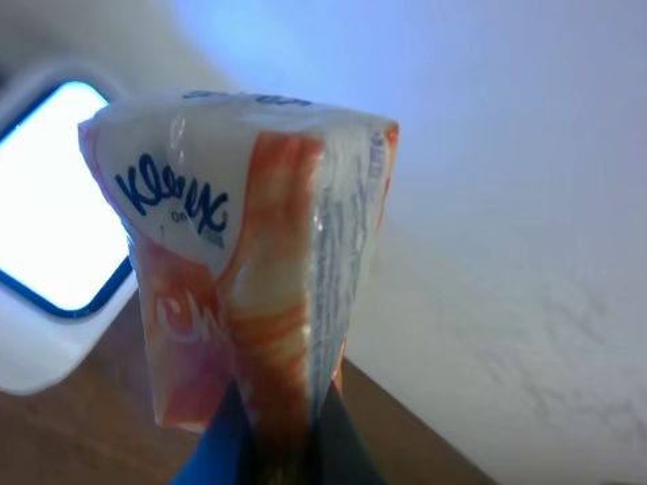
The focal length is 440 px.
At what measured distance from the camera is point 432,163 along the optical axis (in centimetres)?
22.8

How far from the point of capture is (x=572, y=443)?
17.47 inches

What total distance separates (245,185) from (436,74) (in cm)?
15.3

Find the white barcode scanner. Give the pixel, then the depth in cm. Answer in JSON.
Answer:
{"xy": [14, 256], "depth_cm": 15.2}

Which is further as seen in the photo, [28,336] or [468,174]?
[468,174]

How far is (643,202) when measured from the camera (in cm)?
21.9

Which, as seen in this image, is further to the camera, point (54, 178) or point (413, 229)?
point (413, 229)

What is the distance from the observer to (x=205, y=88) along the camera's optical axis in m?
0.222

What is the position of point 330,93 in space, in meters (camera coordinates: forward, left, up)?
(0.209, -0.003, 0.071)

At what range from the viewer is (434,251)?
278 mm

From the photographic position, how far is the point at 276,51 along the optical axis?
19.8 centimetres

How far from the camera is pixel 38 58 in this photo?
226mm

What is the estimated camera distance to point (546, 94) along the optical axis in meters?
0.189

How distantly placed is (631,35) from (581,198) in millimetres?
79

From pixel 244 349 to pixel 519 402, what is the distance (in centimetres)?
39.9

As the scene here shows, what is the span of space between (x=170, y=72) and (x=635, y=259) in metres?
0.262

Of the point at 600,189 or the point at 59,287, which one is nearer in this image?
the point at 59,287

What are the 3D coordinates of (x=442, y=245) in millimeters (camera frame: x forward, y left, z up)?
(273, -71, -2)
